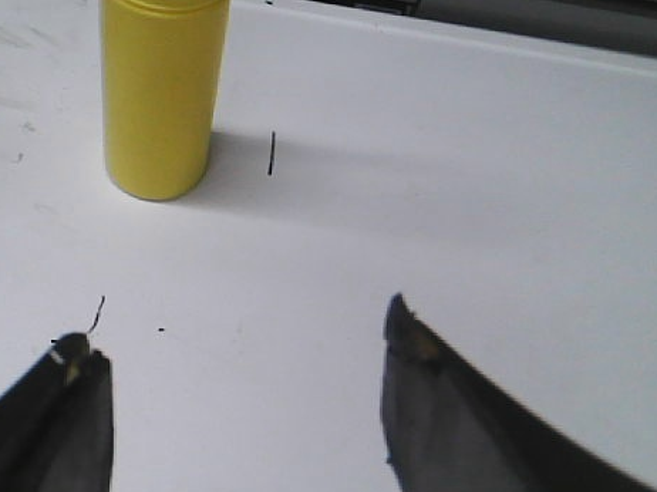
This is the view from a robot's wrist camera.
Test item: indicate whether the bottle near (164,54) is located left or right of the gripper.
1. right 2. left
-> 2. left
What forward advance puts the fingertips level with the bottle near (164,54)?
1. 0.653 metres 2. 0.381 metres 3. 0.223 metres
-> 3. 0.223 metres
